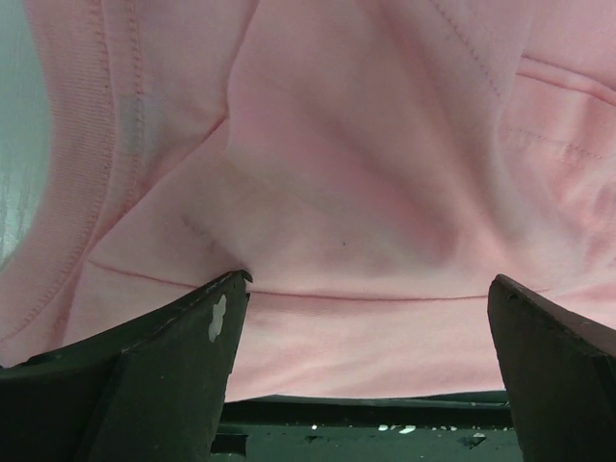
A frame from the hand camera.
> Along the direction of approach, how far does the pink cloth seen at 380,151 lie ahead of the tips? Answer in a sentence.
The pink cloth seen at 380,151 lies ahead of the gripper tips, along the gripper axis, by 1.1 in.
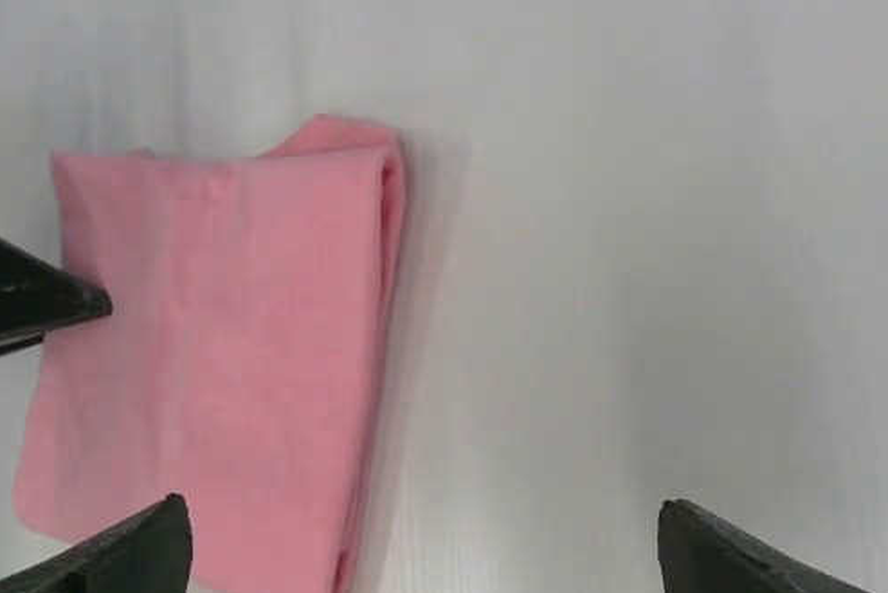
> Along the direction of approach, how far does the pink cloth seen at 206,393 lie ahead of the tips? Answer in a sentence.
The pink cloth seen at 206,393 lies ahead of the gripper tips, along the gripper axis, by 6.8 in.
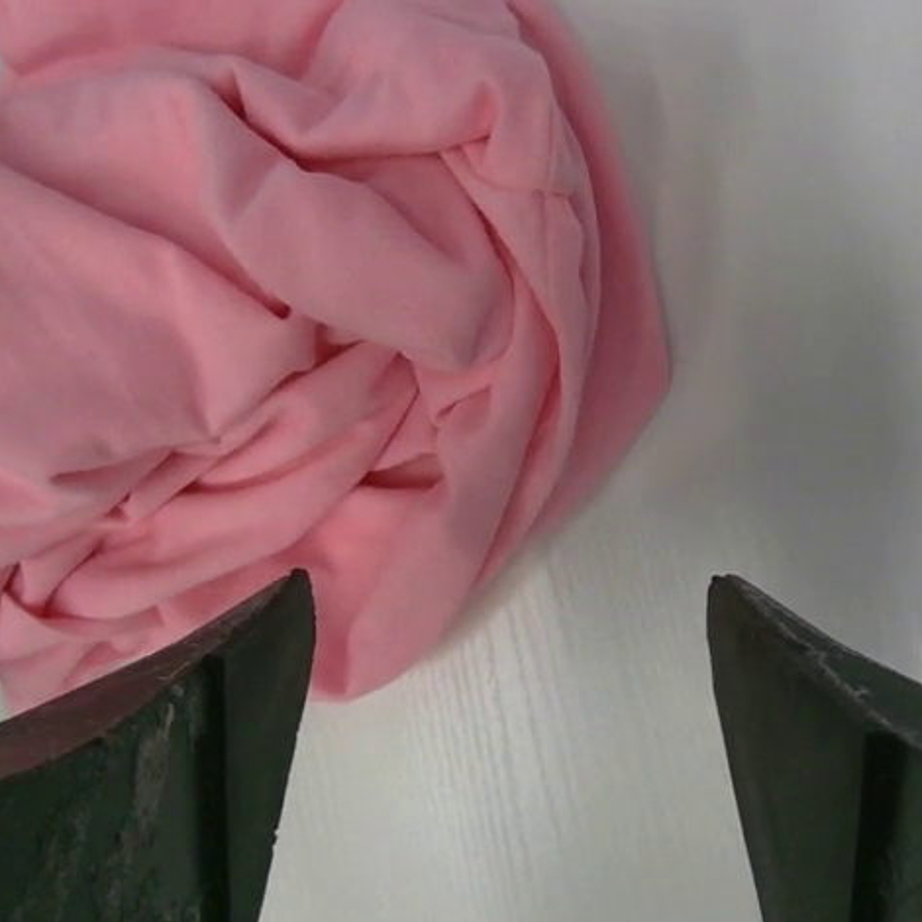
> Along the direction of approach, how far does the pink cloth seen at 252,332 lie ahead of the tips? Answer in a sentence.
The pink cloth seen at 252,332 lies ahead of the gripper tips, along the gripper axis, by 2.2 in.
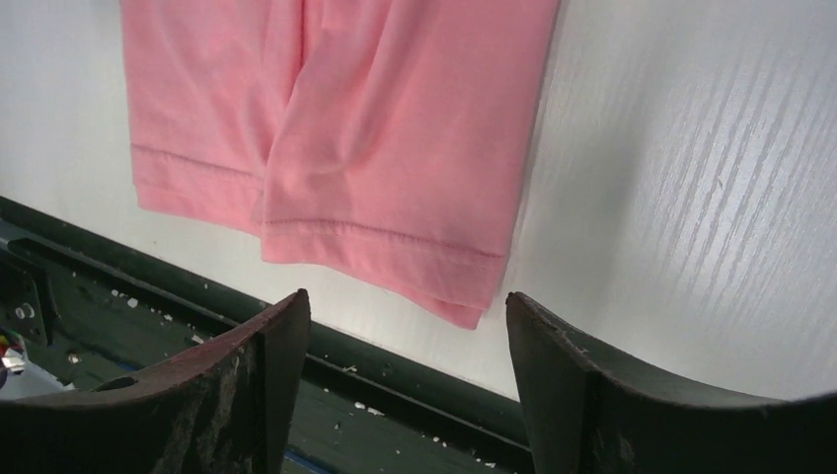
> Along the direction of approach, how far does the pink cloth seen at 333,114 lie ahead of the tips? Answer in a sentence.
The pink cloth seen at 333,114 lies ahead of the gripper tips, along the gripper axis, by 3.1 in.
